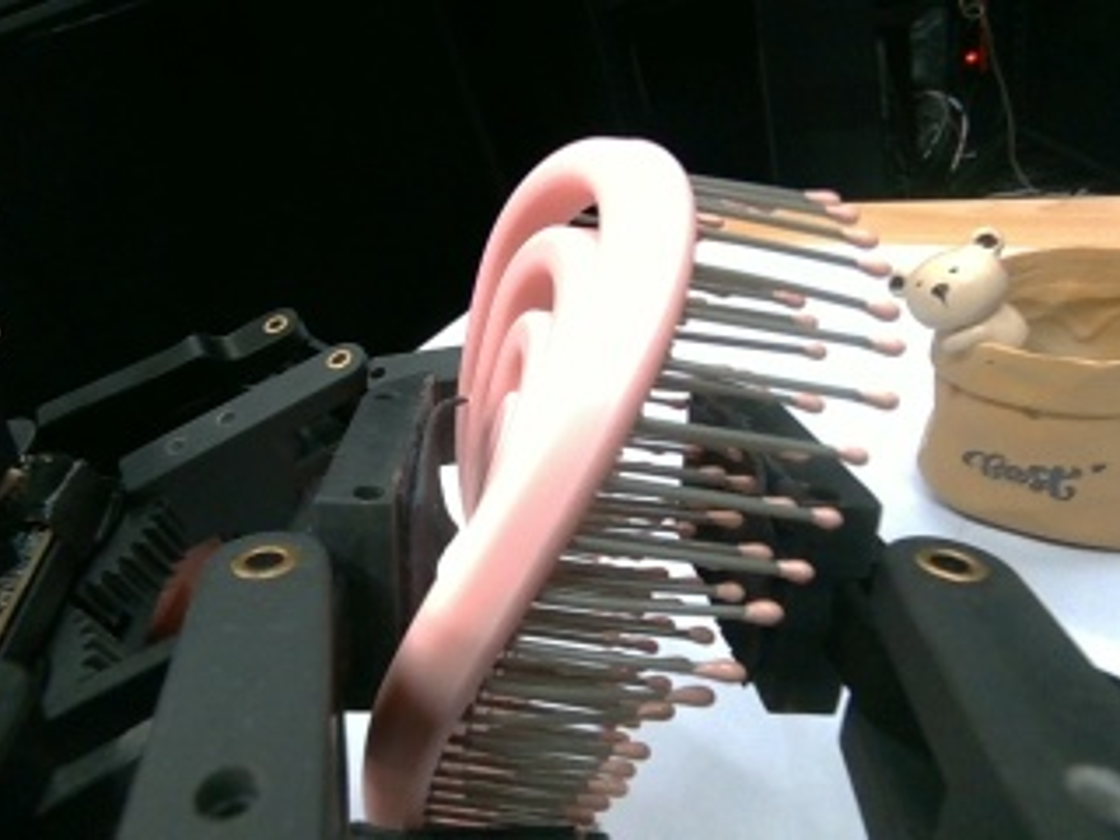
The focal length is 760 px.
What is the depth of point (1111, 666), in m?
0.22
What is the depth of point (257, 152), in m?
1.17
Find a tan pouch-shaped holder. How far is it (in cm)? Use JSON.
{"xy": [1079, 418], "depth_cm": 22.0}
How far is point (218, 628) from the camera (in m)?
0.06
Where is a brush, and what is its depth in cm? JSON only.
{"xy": [572, 582], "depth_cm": 8.4}
